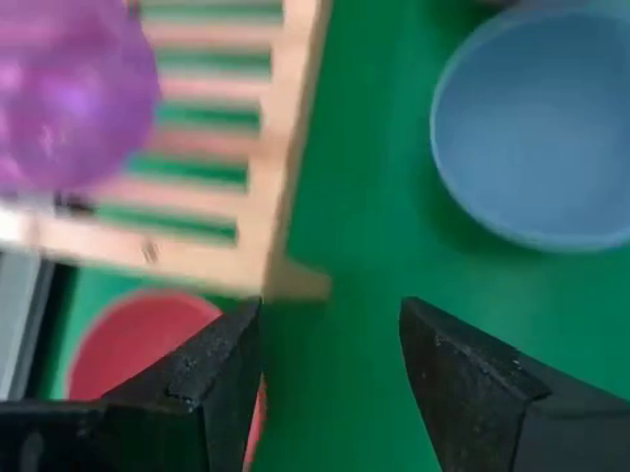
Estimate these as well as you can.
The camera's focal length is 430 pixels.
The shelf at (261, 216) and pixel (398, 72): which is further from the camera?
pixel (398, 72)
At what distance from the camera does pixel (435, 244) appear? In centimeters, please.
33.6 cm
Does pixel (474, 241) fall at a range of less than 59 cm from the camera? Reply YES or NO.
YES
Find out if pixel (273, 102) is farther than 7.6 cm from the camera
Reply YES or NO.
YES
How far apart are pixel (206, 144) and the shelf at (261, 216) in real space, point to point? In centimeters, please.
4.4 cm
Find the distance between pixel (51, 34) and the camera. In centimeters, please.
16.2 cm
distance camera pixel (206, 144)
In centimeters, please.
19.3 cm
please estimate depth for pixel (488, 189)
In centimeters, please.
32.2 cm
